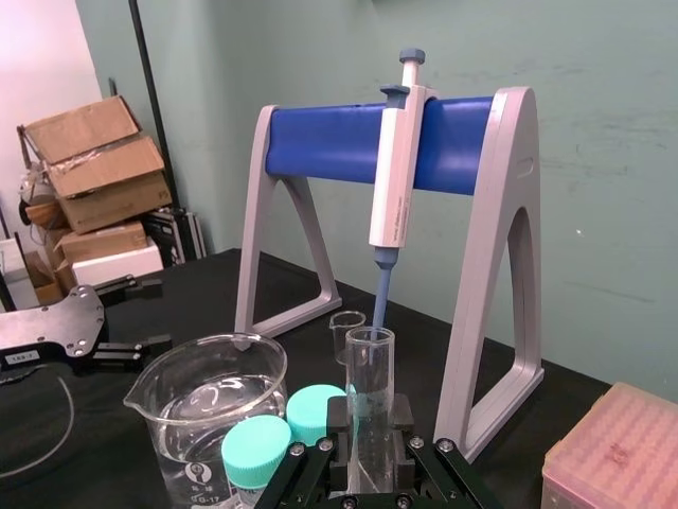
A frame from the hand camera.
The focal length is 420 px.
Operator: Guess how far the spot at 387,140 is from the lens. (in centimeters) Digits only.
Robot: 30
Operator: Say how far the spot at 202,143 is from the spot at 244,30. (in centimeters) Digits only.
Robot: 51
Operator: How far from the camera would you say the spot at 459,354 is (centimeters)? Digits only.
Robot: 30
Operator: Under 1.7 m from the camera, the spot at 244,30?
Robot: Yes.
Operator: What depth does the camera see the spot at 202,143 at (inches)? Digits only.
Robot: 61
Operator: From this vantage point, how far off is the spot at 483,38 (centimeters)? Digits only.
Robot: 66
